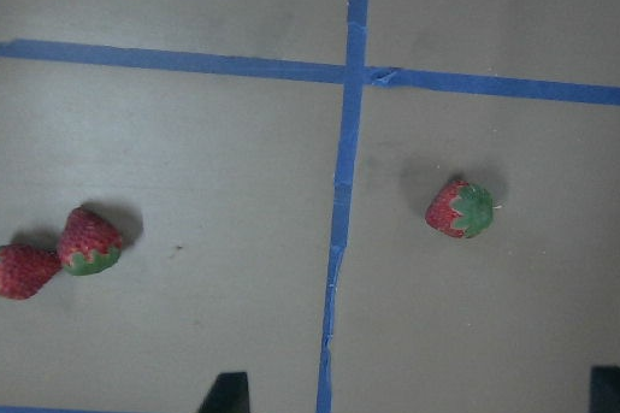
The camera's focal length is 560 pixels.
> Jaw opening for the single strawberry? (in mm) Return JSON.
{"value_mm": 33}
